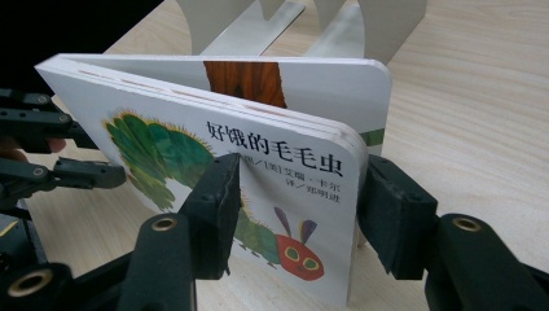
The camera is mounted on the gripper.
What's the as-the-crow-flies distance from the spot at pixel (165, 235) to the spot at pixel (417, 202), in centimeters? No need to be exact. 6 cm
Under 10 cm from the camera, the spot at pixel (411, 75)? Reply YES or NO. NO
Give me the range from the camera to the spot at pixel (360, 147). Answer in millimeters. 76 mm
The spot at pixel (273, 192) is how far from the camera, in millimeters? 104 mm
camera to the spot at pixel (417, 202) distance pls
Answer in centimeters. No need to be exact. 7 cm
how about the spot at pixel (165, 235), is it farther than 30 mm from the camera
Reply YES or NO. YES
